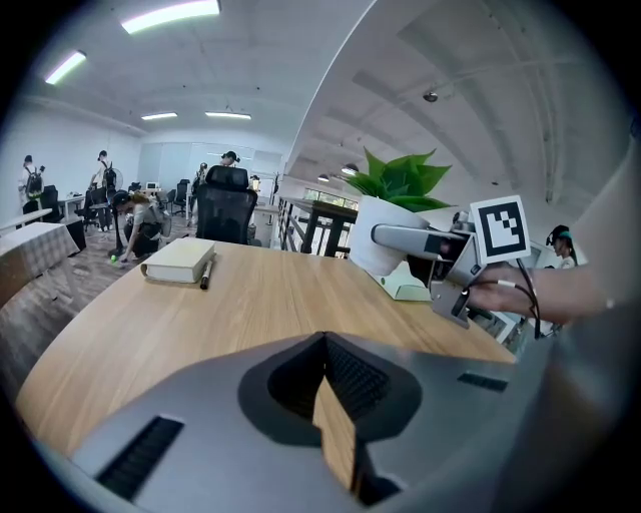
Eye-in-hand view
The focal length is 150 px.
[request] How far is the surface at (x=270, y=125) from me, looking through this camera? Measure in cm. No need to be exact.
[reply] 350 cm.
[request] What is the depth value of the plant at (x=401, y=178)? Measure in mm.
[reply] 168 mm.
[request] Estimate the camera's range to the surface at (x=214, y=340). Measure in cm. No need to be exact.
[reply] 21 cm.
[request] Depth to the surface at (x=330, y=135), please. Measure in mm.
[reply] 3968 mm.
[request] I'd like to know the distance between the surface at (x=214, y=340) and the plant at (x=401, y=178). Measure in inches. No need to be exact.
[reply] 15 in.
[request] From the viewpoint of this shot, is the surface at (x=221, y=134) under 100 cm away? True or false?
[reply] False.
